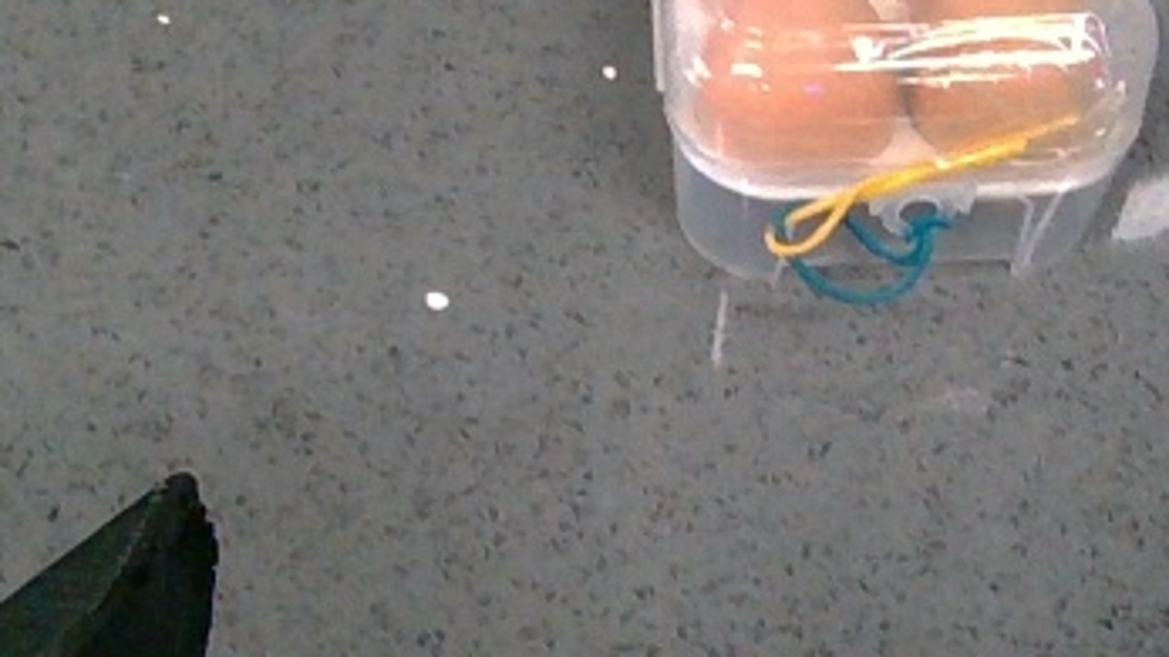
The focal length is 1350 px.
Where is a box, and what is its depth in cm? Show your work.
Pixel: (904, 15)
Opposite edges: (655, 34), (1154, 28)
Apparent size = √((1154 - 655)² + (34 - 28)²) = 499 px
Real size ≈ 9.8 cm
Depth = focal length × real size / apparent size = 1350 × 9.8 / 499 = 26.5 cm
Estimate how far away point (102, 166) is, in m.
0.32
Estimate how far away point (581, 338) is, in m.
0.29
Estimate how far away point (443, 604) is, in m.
0.25
